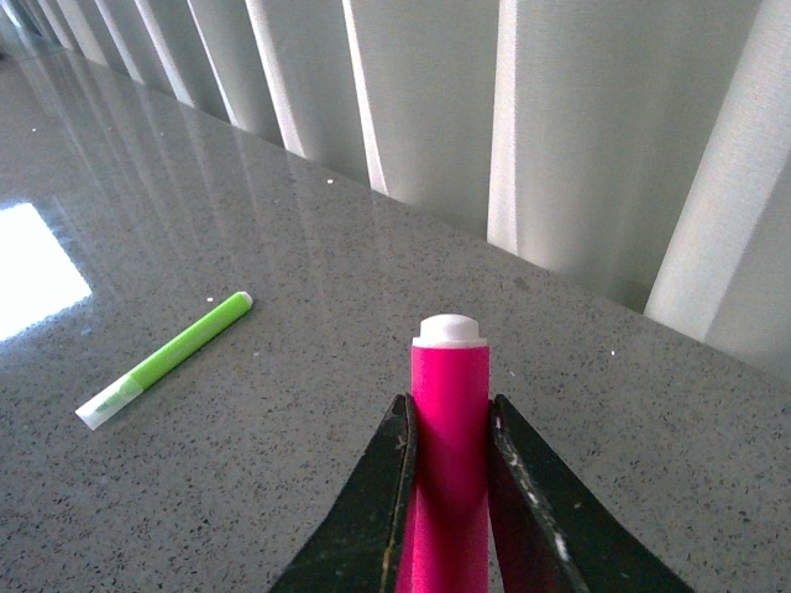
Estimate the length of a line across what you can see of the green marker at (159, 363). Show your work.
Real size ≈ 13.4 cm
Edge pixels: (84, 420), (249, 296)
Apparent size = sqrt((249 - 84)^2 + (420 - 296)^2) = 206 px
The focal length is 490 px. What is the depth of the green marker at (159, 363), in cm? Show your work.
Depth = focal length * real size / apparent size = 490 * 13.4 / 206 = 31.9 cm
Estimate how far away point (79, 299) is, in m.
0.419
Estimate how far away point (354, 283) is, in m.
0.395
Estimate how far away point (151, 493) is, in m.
0.275
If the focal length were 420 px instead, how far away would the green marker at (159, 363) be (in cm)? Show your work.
Depth = focal length * real size / apparent size = 420 * 13.4 / 206 = 27.3 cm
